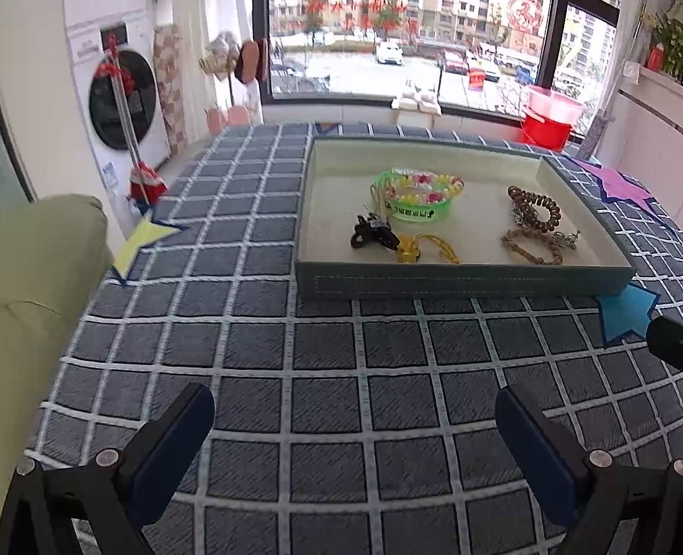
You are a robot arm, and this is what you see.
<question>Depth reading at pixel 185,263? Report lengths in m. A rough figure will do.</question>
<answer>0.26 m</answer>
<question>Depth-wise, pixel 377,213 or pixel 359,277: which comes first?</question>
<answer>pixel 359,277</answer>
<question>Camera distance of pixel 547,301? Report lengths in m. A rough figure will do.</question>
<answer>0.23 m</answer>
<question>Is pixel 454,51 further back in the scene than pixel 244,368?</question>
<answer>yes</answer>
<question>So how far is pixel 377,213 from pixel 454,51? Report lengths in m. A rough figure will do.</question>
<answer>1.98 m</answer>
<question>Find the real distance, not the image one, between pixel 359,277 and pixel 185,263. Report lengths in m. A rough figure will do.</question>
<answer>0.15 m</answer>
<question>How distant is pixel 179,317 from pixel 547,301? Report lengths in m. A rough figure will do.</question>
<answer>0.28 m</answer>
